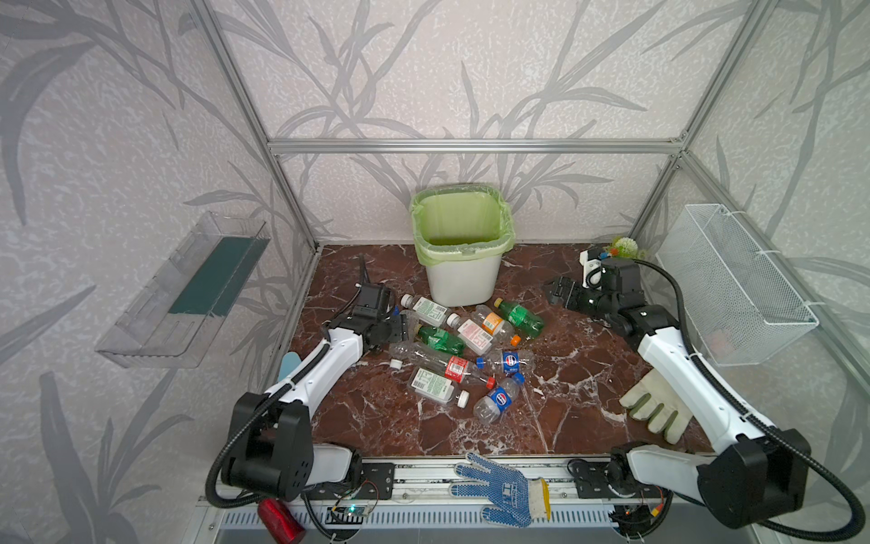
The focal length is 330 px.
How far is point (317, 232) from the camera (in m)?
1.24
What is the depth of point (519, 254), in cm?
121.4
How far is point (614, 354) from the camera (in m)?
0.96
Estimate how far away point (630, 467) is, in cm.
64.2
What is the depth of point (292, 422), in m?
0.42
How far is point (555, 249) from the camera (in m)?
1.23
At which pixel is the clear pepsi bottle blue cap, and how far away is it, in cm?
(498, 401), 81.9 cm
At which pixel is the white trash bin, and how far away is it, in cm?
(458, 284), 101.1 cm
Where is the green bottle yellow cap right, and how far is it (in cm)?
(529, 324), 96.5 cm
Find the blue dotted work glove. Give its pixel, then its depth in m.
(515, 499), 0.724 m
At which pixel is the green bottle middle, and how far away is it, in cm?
(440, 339), 94.2 cm
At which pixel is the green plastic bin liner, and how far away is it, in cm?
(448, 222), 105.3 cm
